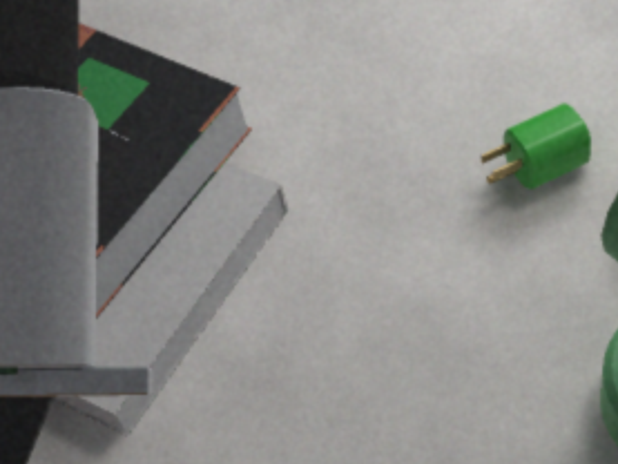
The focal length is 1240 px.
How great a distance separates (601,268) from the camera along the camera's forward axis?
0.63m

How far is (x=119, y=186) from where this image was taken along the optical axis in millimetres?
631

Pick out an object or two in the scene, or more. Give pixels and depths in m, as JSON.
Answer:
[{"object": "charger", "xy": [543, 148], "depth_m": 0.640}]

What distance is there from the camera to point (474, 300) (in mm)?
628

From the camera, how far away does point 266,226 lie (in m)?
0.67
